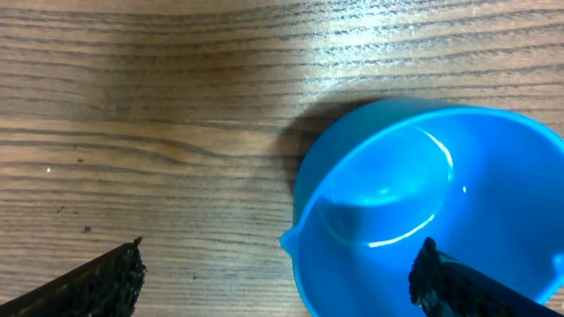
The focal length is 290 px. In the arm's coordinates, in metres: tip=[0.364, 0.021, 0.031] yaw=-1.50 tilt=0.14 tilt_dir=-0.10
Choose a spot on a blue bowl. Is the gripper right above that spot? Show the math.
Blue bowl: pixel (424, 168)
Where the gripper would land: (279, 206)
Gap right in the image ≈ 0.063 m
Gap up in the image ≈ 0.020 m
Image right, in the arm's axes = (cos(yaw), sin(yaw)) = (cos(-1.50), sin(-1.50)) = (0.071, -0.997)
Image up, in the arm's axes = (-sin(yaw), cos(yaw)) = (0.997, 0.071)
Move = gap right · image right + gap up · image up = 0.063 · (0.071, -0.997) + 0.020 · (0.997, 0.071) = (0.024, -0.061) m
New position = tip + move = (0.364, 0.021) + (0.024, -0.061) = (0.388, -0.040) m
Length of the move = √(0.024² + (-0.061)²) = 0.066 m
Lined up (within 0.02 m)? 0.066 ≥ 0.02, so no
